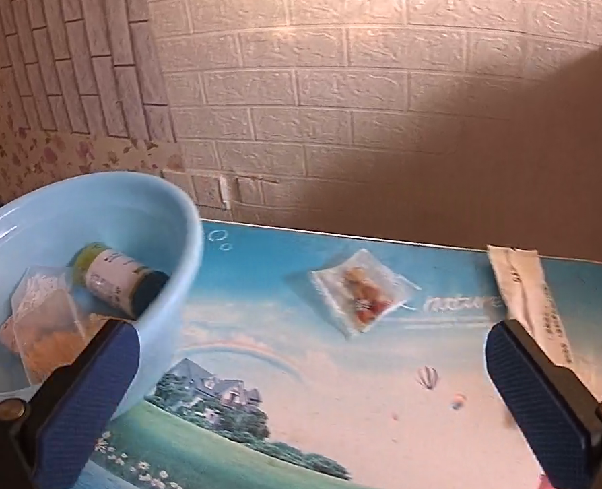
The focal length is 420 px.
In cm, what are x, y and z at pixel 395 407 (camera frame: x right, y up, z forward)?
(6.3, -11.1, 25.8)

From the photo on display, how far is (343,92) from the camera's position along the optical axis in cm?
68.1

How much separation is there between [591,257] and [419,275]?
0.608 metres

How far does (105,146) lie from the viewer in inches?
38.36

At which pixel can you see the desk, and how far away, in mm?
[446, 412], 249 mm

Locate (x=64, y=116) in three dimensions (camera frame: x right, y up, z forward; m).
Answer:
(-0.651, 0.333, 0.954)

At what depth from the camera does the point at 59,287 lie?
1.057 ft

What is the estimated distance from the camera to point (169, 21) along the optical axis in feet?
2.263

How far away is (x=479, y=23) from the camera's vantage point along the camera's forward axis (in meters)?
0.526

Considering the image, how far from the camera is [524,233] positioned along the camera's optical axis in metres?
0.731

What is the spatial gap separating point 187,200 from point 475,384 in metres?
0.251

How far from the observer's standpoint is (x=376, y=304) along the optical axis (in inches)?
12.75

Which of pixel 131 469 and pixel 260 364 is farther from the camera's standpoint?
pixel 260 364

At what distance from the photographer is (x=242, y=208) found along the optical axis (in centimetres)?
93.9

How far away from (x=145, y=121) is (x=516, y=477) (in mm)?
936

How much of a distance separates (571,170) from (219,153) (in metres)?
0.708

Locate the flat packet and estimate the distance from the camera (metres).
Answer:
[362, 291], 0.332 metres

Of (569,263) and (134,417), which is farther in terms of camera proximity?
(569,263)

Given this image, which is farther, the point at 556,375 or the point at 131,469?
the point at 131,469
